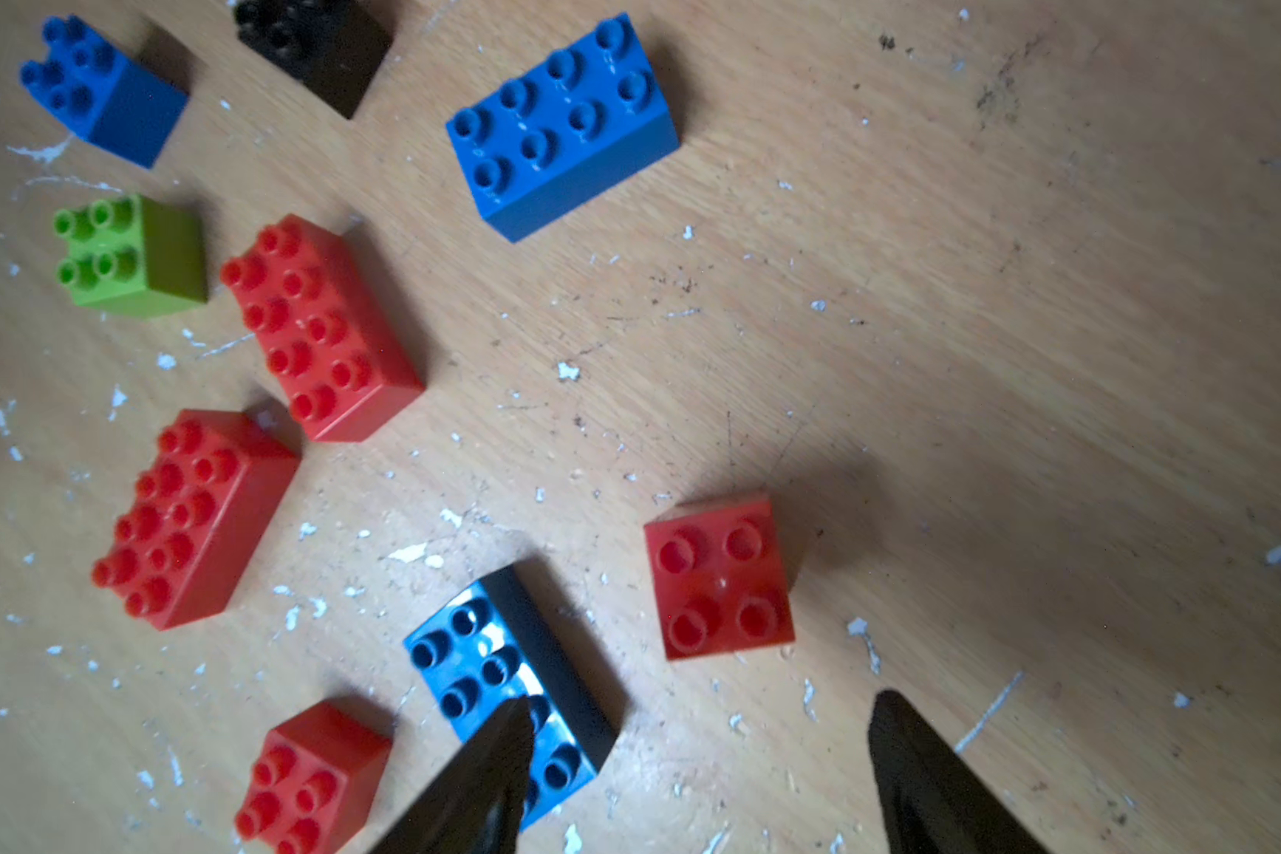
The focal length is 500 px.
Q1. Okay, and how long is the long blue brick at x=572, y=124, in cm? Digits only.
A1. 5.9

